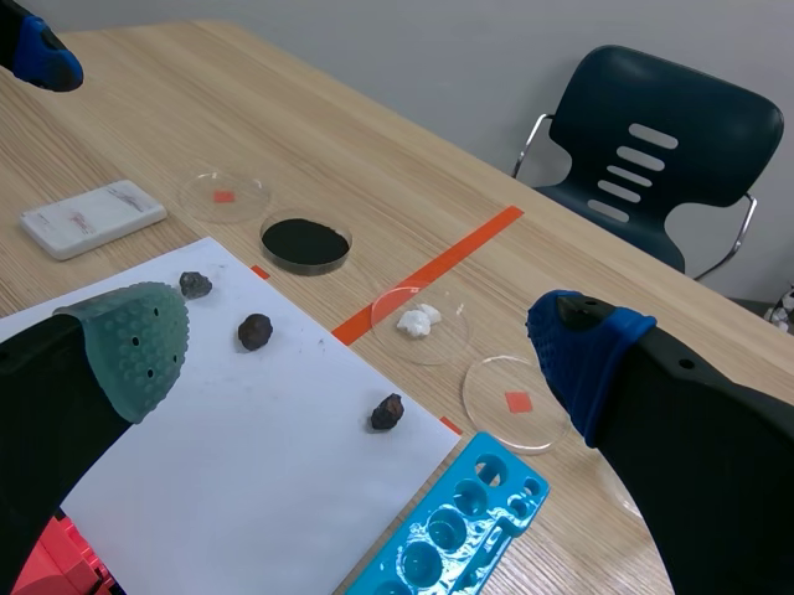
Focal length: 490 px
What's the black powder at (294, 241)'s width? 8.3 cm
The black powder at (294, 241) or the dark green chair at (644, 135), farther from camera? the dark green chair
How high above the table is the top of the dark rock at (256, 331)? 2.2 cm
